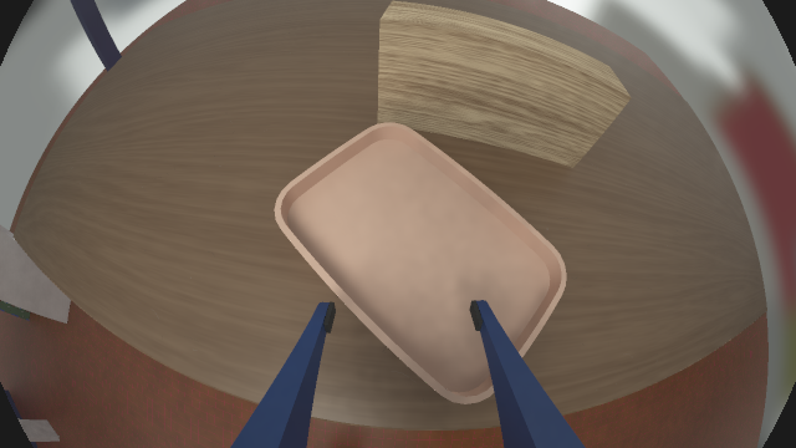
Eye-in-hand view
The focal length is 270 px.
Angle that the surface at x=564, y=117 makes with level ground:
90°
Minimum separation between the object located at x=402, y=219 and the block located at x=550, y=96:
0.015 metres
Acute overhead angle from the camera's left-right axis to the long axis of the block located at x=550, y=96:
9°
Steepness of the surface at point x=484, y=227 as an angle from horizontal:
0°
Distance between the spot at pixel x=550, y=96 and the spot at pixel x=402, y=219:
0.156 metres
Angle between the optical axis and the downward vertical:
26°
